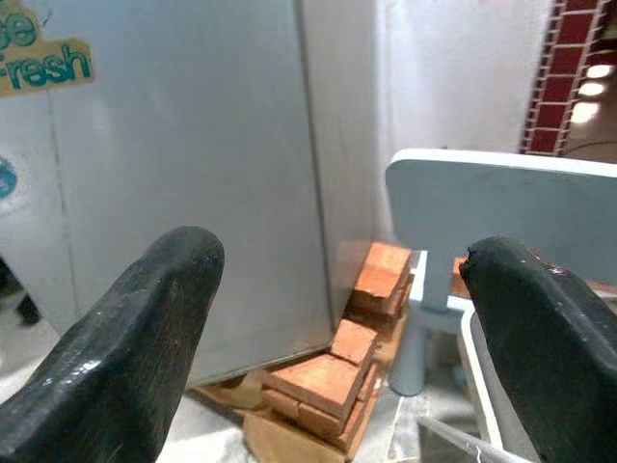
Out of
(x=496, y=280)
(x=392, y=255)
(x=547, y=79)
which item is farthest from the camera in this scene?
(x=392, y=255)

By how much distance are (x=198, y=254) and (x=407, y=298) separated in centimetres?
98.5

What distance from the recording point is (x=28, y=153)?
0.447 m

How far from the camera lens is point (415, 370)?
84.6cm

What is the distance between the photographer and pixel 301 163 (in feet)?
1.691

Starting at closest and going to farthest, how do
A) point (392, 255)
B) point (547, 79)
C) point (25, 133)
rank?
point (25, 133) → point (547, 79) → point (392, 255)

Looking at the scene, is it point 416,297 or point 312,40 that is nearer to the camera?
point 312,40

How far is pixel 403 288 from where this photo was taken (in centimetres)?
98.4

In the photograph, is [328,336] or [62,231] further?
[328,336]

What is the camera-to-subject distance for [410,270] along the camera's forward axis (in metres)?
1.029

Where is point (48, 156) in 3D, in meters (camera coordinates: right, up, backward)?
(-0.304, 0.082, -0.453)

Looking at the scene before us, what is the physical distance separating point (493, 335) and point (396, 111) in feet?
2.802

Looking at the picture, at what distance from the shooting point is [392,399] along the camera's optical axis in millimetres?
898

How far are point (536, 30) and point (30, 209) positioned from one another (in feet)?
2.836

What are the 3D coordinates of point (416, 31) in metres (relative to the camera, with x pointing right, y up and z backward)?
(0.224, 0.395, -0.777)

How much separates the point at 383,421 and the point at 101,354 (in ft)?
3.043

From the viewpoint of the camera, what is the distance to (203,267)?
0.293 feet

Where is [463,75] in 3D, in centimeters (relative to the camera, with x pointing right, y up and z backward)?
(32.0, 30.8, -78.3)

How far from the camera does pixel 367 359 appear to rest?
813 millimetres

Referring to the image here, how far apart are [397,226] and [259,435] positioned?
0.544 m

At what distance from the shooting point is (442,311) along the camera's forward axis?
0.724 meters

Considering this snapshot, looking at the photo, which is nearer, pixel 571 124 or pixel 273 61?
pixel 273 61

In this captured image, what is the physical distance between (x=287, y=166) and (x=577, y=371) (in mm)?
466
